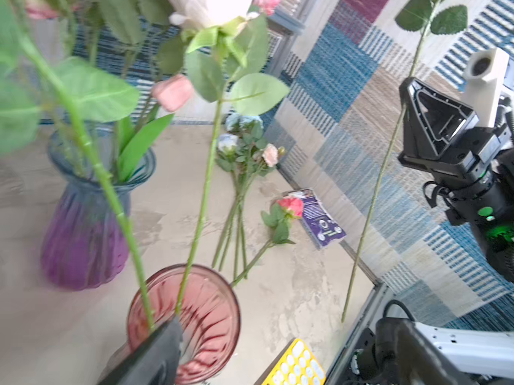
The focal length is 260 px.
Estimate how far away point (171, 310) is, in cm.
26.7
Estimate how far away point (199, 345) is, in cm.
26.5
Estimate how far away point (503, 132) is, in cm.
25.3
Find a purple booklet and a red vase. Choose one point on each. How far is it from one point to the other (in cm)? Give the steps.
Purple booklet: pixel (319, 224), depth ≈ 79.1 cm
Red vase: pixel (210, 309), depth ≈ 27.3 cm
Gap across the image ≈ 18.0 cm
Depth gap = 79.1 − 27.3 = 51.8 cm
Straight-line distance = √(gap across the image² + depth gap²) = √(18.0² + 51.8²) = 54.8 cm
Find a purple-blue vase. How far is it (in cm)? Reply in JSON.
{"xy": [83, 244], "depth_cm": 32.9}
